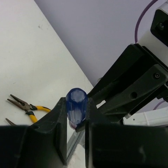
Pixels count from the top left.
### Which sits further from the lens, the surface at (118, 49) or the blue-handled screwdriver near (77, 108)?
the surface at (118, 49)

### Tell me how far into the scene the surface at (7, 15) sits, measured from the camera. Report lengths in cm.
51.6 centimeters

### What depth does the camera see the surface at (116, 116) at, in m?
0.197 meters

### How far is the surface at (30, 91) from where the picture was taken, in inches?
17.9 inches

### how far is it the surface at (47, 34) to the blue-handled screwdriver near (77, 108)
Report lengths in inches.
24.4 inches

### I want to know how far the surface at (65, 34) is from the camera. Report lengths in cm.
76.4 centimeters

